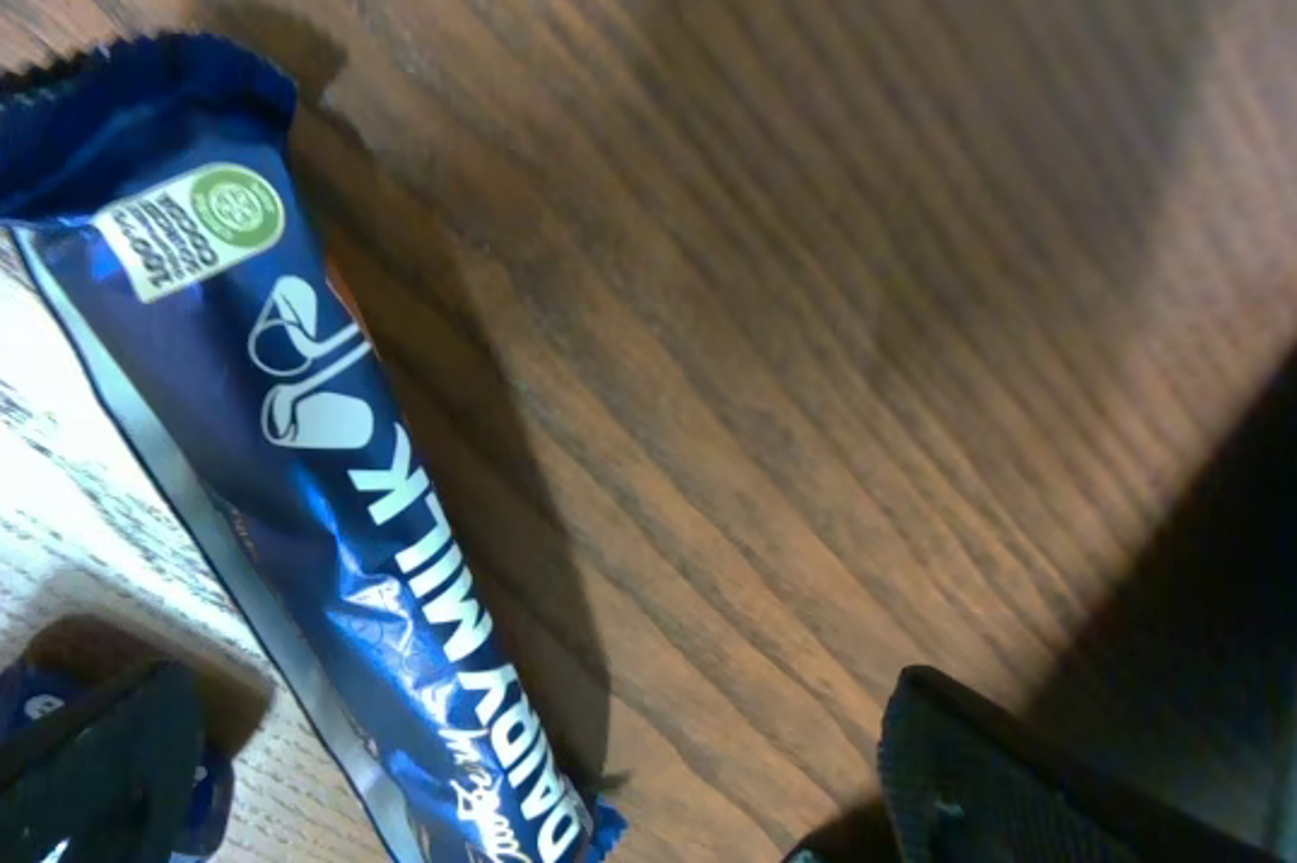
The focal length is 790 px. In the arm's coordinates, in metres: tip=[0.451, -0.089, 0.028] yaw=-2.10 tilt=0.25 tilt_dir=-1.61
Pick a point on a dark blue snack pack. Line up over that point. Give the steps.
Dark blue snack pack: at (145, 198)
Spot straight below the gripper: (507, 650)
Gap right in the picture ≈ -0.037 m
Gap up in the picture ≈ 0.059 m
Picture right, in the arm's axes = (cos(yaw), sin(yaw)) = (cos(-2.10), sin(-2.10)) = (-0.505, -0.863)
Picture up, in the arm's axes = (-sin(yaw), cos(yaw)) = (0.863, -0.505)
Move = gap right × picture right + gap up × picture up = -0.037 × (-0.505, -0.863) + 0.059 × (0.863, -0.505) = (0.070, 0.002) m
Target = tip + move = (0.451, -0.089) + (0.070, 0.002) = (0.521, -0.087) m
Length of the move = √(0.070² + 0.002²) = 0.070 m
Lined up before the move (within 0.02 m)? 0.070 ≥ 0.02, so no
